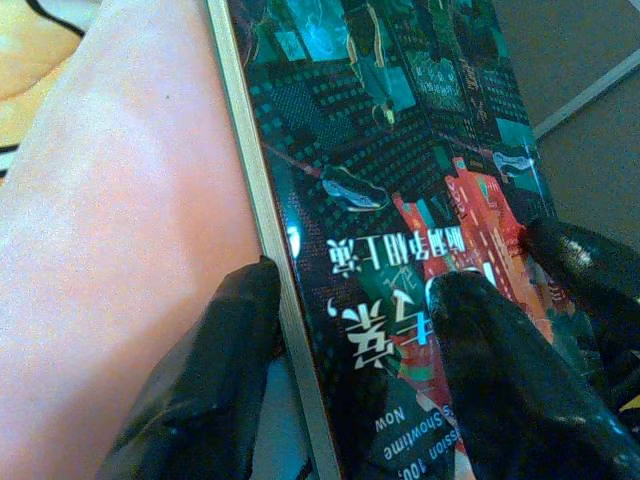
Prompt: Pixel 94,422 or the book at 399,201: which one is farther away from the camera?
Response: The book at 399,201

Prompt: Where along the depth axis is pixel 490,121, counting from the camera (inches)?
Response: 6.8 inches

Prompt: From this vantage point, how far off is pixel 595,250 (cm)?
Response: 14.1 centimetres

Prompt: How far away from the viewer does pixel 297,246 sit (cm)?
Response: 9.7 centimetres

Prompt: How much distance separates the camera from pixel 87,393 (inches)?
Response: 3.2 inches

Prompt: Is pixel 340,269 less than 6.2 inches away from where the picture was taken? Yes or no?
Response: Yes

